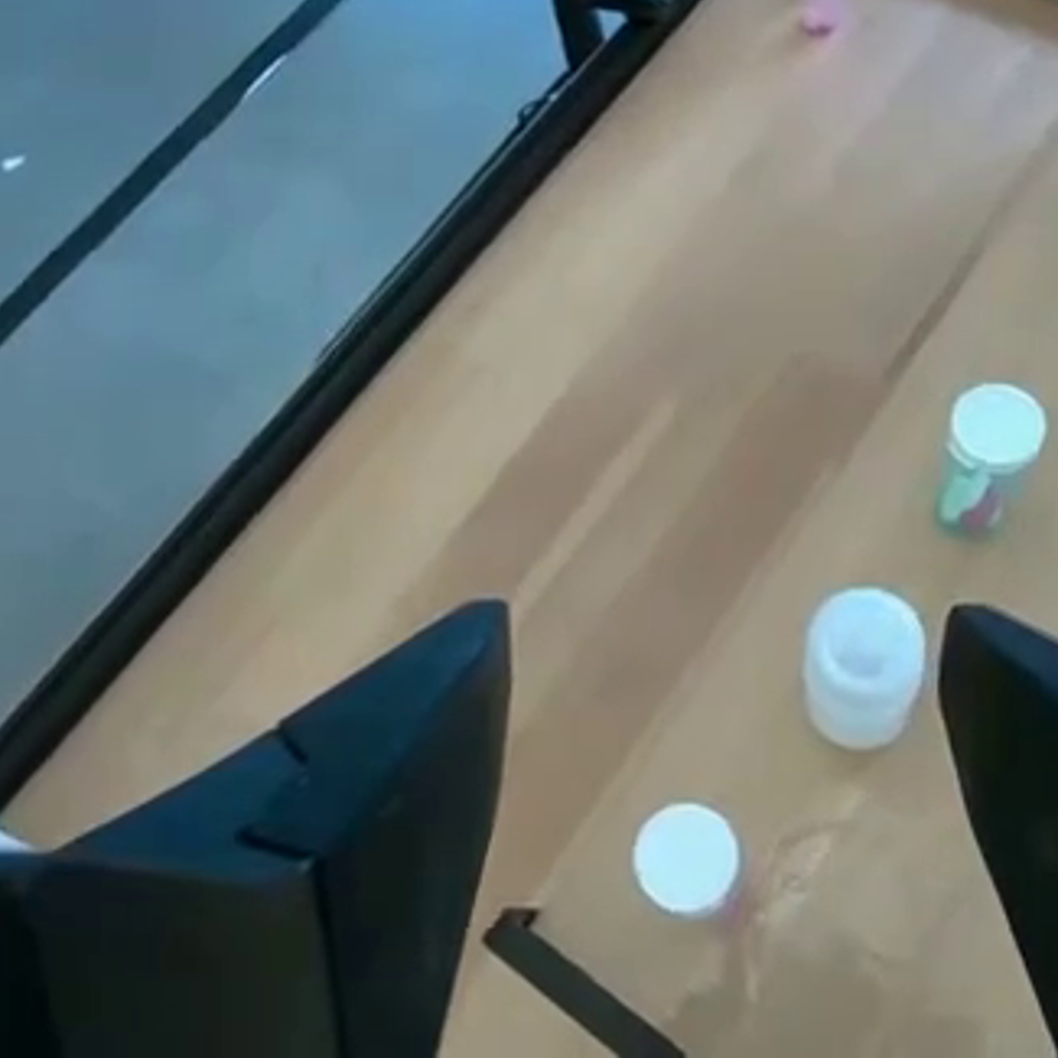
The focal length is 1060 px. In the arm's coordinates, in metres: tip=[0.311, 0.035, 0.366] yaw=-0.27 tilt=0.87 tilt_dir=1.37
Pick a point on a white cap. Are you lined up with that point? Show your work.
White cap: at (682, 841)
Going straight down, the gripper lands at: (736, 935)
Error right in the image ~ -0.013 m
Error up in the image ~ 0.015 m
Image right, in the arm's axes = (cos(yaw), sin(yaw)) = (cos(-0.27), sin(-0.27)) = (0.964, -0.267)
Image up, in the arm's axes = (-sin(yaw), cos(yaw)) = (0.267, 0.964)
Move = error right * image right + error up * image up = -0.013 * (0.964, -0.267) + 0.015 * (0.267, 0.964) = (-0.009, 0.018) m
Target = tip + move = (0.311, 0.035) + (-0.009, 0.018) = (0.302, 0.053) m
Length of the move = sqrt((-0.009)**2 + 0.018**2) = 0.02012 m
Lined up (within 0.02 m)? 0.02012 >= 0.02, so no
